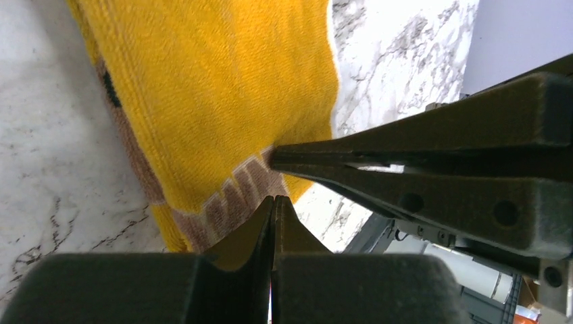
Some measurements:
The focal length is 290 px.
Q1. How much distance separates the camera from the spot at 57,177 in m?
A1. 0.10

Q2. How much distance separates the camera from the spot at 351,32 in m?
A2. 0.22

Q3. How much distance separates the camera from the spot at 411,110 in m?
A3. 0.39

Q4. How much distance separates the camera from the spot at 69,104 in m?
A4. 0.10

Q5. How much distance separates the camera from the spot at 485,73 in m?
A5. 0.62

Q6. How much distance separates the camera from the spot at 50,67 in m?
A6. 0.09

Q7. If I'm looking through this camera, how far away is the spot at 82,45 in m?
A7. 0.09

